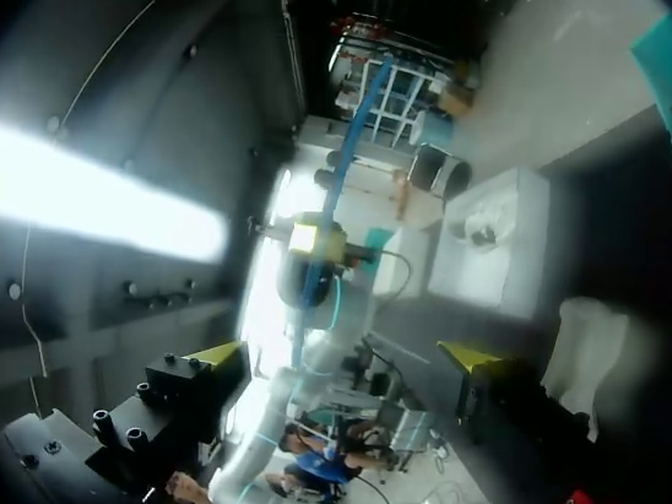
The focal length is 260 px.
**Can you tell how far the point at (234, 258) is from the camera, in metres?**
4.78

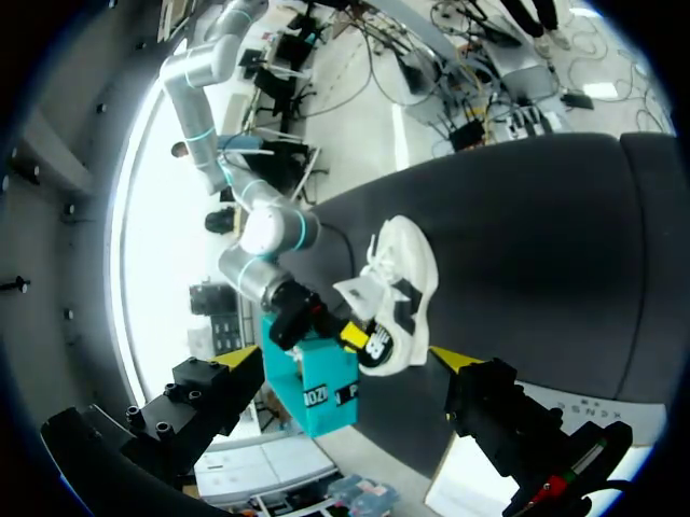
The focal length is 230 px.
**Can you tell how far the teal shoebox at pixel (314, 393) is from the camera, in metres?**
0.49

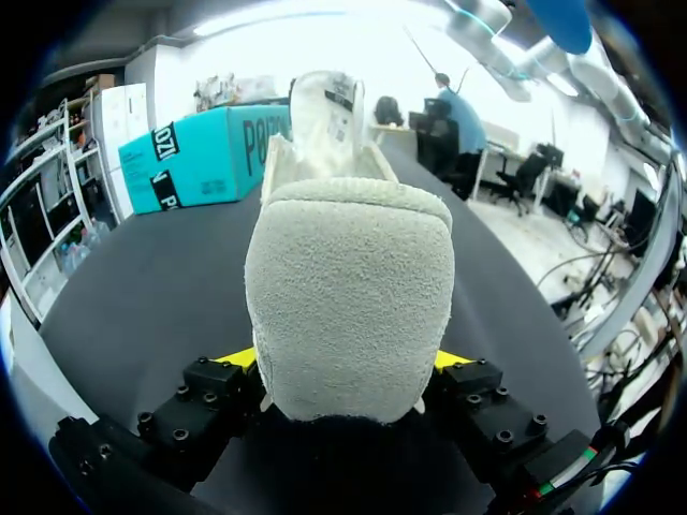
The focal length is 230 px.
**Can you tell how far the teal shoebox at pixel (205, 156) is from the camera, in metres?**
0.28

